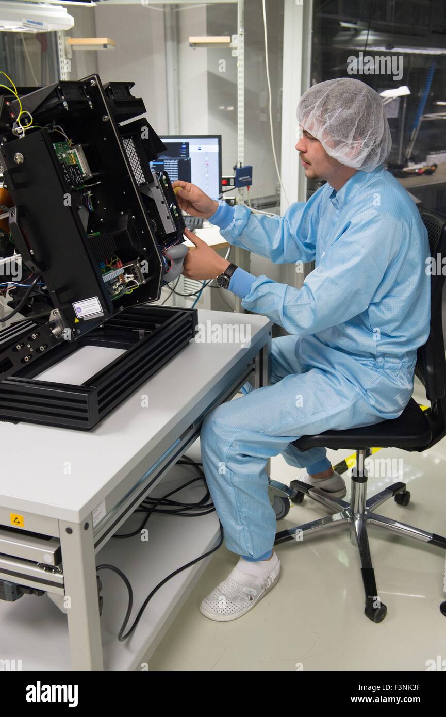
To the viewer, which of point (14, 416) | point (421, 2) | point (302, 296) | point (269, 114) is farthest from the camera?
point (269, 114)

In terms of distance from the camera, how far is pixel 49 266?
4.03ft

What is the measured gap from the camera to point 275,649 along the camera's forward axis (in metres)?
1.56

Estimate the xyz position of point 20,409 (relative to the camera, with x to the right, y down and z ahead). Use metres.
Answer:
(-0.42, 0.11, 1.22)

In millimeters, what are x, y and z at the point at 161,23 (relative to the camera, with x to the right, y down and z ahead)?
(-381, -2080, 3648)

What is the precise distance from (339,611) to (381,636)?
0.45ft

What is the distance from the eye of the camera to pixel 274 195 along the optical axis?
3.72 m

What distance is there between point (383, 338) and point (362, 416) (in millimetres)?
221

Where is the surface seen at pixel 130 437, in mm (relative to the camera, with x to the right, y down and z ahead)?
(-183, 155, 1159)

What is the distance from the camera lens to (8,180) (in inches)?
46.1

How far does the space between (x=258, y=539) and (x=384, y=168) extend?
3.56ft

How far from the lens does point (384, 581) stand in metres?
1.81

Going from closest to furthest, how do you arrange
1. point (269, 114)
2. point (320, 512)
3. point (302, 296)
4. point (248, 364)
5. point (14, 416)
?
1. point (14, 416)
2. point (302, 296)
3. point (248, 364)
4. point (320, 512)
5. point (269, 114)

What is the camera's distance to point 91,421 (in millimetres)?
1173

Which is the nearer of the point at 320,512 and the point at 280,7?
the point at 320,512

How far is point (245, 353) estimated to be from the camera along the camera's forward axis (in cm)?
164

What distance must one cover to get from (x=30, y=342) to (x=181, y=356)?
40 cm

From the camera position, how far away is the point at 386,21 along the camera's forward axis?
302 centimetres

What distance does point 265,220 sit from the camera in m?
1.97

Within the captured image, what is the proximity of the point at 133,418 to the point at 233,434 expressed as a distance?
0.38 meters

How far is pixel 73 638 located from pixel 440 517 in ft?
4.90
